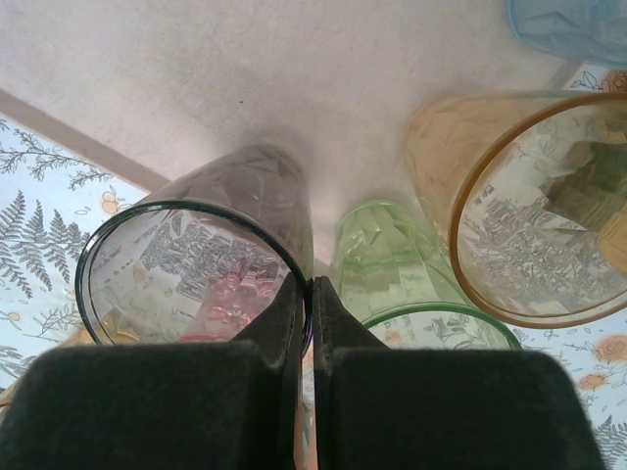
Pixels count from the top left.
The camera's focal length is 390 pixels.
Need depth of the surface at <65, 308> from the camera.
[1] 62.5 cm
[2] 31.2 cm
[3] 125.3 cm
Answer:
2
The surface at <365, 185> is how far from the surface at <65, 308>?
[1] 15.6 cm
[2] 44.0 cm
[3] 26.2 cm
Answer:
3
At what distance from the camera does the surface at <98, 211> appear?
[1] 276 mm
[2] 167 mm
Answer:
1
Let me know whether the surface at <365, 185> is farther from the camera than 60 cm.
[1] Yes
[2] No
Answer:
2
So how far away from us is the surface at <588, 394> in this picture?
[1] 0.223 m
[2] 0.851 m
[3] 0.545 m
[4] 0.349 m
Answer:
4
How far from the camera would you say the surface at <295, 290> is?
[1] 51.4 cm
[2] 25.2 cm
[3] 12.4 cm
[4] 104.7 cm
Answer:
3
